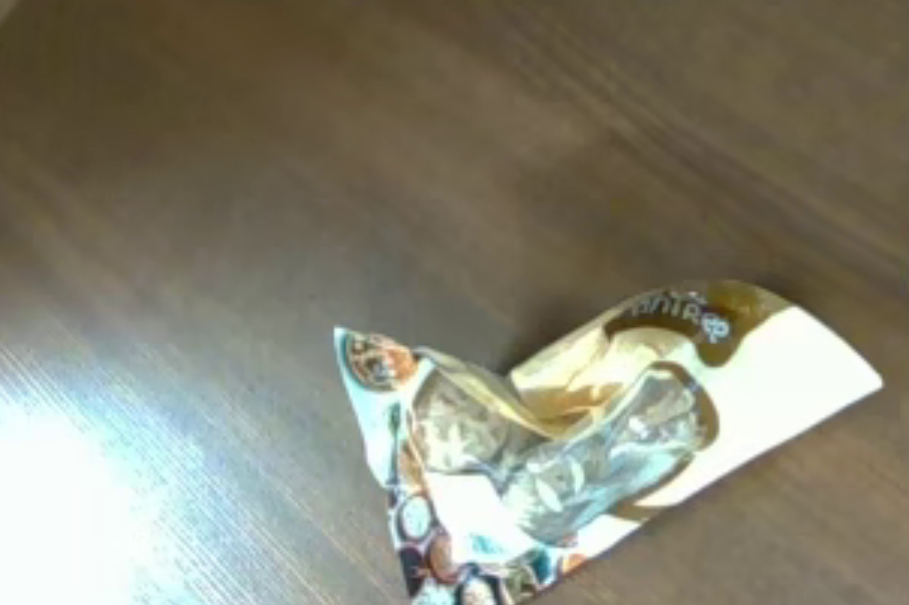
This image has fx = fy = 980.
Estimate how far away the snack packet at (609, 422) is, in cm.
40.0
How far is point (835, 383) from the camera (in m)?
0.382
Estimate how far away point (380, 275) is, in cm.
47.8
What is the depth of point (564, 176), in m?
0.471
